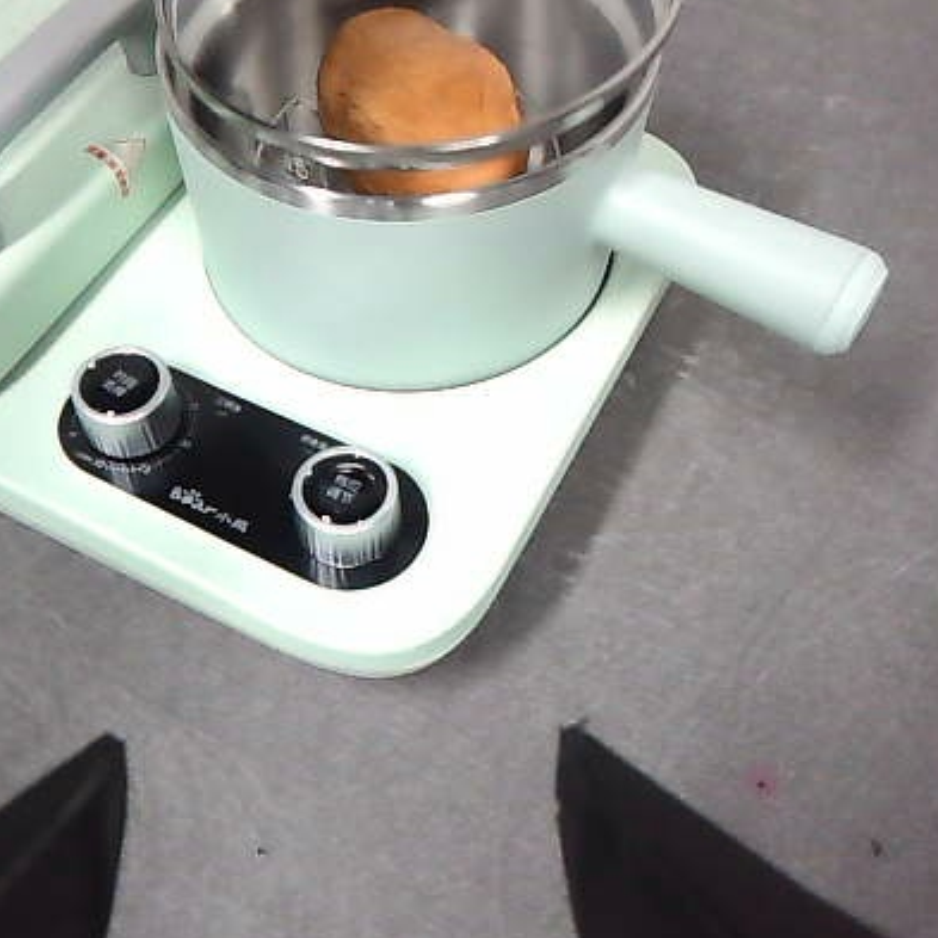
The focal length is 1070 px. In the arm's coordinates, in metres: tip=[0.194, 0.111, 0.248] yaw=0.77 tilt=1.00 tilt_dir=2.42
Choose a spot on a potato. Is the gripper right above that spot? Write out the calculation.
Potato: at (416, 87)
Spot straight below the gripper: below the image
Offset right in the image ≈ 0.013 m
Offset up in the image ≈ 0.251 m
Image right, in the arm's axes = (cos(yaw), sin(yaw)) = (cos(0.77), sin(0.77)) = (0.718, 0.696)
Image up, in the arm's axes = (-sin(yaw), cos(yaw)) = (-0.696, 0.718)
Move = offset right × image right + offset up × image up = 0.013 × (0.718, 0.696) + 0.251 × (-0.696, 0.718) = (-0.165, 0.189) m
Goal = tip + move = (0.194, 0.111) + (-0.165, 0.189) = (0.029, 0.300) m
Length of the move = √((-0.165)² + 0.189²) = 0.251 m
Lined up (within 0.02 m)? 0.251 ≥ 0.02, so no
